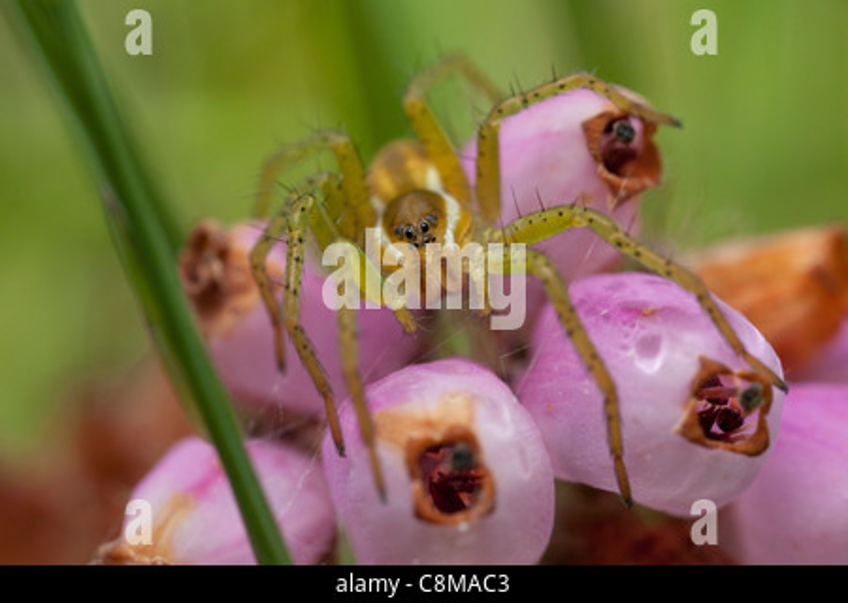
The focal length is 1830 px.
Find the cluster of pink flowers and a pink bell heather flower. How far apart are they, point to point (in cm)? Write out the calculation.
Cluster of pink flowers: at (517, 413), depth ≈ 4.0 cm
Pink bell heather flower: at (654, 392), depth ≈ 4.0 cm
Offset across the image ≈ 0.3 cm
Depth offset = 4.0 − 4.0 = 0.0 cm
Total distance = √(offset across the image² + depth offset²) = √(0.3² + 0.0²) = 0.3 cm
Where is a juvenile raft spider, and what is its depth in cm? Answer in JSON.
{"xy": [443, 215], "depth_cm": 4.9}
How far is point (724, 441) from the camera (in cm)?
4.0
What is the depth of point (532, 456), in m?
0.039
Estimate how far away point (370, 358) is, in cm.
4.6
